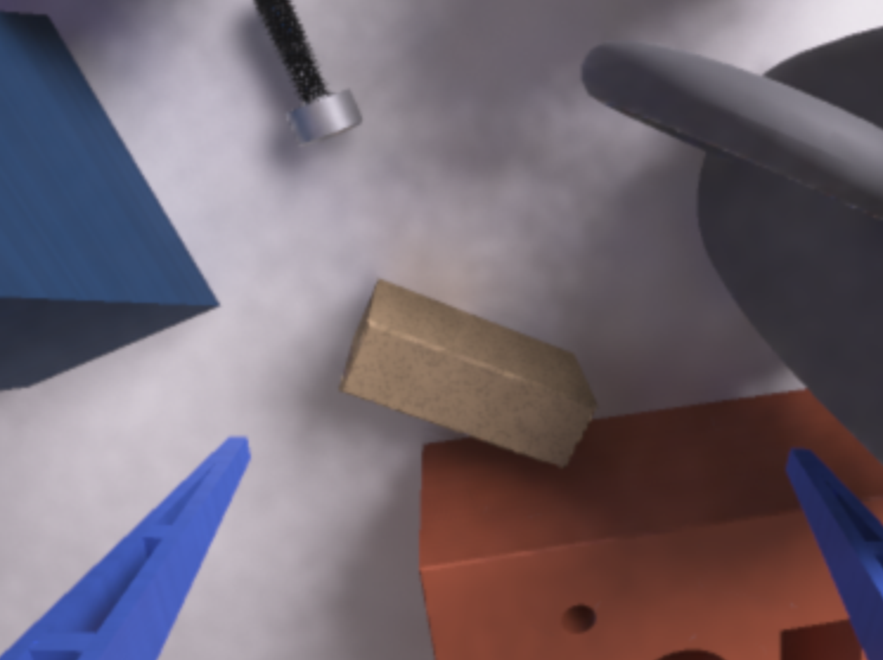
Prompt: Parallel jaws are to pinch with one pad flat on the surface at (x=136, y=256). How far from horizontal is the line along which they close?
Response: 0°

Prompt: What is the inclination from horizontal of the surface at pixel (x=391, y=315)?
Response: 89°

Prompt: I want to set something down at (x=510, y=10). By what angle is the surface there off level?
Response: 0°

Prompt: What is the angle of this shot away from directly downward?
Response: 22°

